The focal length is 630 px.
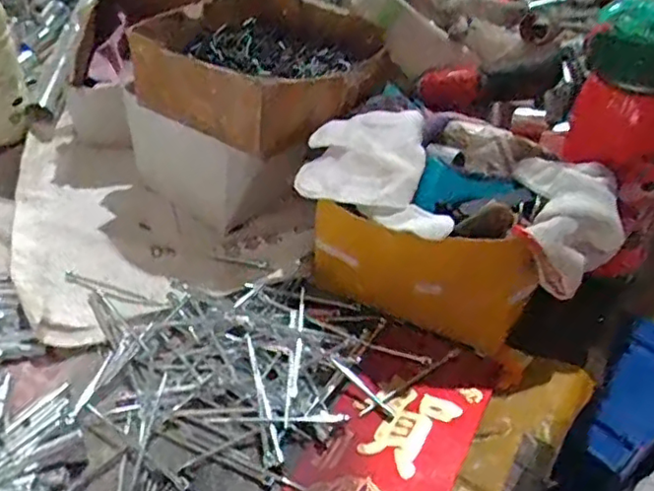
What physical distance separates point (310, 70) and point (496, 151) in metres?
0.168

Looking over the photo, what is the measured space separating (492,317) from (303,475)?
167mm

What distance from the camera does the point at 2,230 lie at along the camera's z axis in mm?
535

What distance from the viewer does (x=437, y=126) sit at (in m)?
0.502

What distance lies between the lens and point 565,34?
720 mm

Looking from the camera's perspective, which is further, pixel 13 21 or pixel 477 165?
pixel 13 21

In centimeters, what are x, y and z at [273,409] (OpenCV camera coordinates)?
(-3.5, 10.5, 40.4)

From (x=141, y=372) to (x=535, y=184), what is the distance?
0.305 metres

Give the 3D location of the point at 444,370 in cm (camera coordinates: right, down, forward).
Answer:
(8.1, 8.6, 43.3)

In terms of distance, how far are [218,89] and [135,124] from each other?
5.85 inches

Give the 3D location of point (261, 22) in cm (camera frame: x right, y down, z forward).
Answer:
(-6.1, -20.6, 58.1)

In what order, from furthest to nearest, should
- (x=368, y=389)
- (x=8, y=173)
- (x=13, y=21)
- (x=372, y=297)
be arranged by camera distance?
1. (x=13, y=21)
2. (x=8, y=173)
3. (x=372, y=297)
4. (x=368, y=389)

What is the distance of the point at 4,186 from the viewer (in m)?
0.587

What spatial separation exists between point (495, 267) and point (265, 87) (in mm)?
198

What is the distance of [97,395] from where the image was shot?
16.41 inches

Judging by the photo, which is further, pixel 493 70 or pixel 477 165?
pixel 493 70

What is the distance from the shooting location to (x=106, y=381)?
0.425m

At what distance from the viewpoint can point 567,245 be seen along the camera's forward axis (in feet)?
1.337

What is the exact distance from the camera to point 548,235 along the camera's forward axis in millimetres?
401

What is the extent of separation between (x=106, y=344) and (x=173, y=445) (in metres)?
0.100

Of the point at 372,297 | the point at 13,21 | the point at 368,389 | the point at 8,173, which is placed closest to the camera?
the point at 368,389

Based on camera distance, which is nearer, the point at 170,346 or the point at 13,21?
the point at 170,346

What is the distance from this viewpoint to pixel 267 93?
43.7cm
